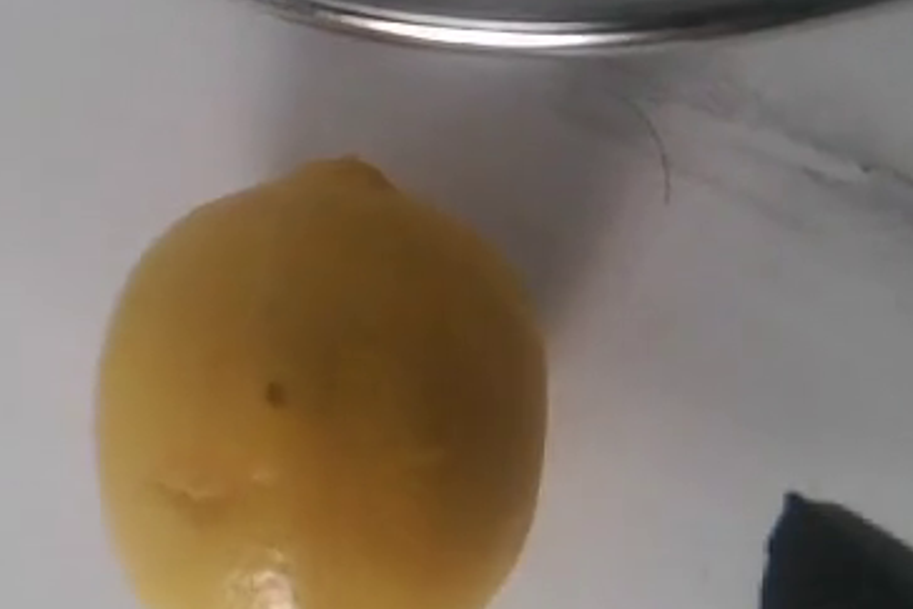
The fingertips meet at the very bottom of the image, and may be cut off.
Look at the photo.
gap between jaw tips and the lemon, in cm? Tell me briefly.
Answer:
My estimate: 2.0 cm.
